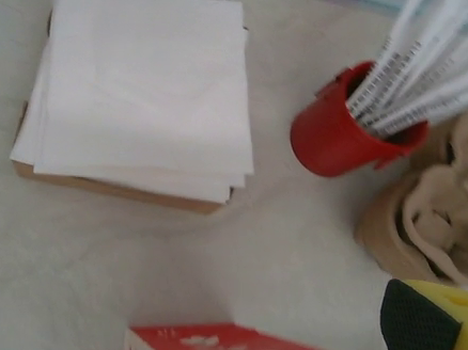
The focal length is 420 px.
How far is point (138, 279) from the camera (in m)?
0.417
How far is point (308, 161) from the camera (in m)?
0.487
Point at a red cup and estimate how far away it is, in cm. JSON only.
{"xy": [339, 136], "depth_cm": 42.2}
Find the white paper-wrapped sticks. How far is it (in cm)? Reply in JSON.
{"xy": [427, 47], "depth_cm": 38.7}
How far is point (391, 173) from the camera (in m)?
0.524
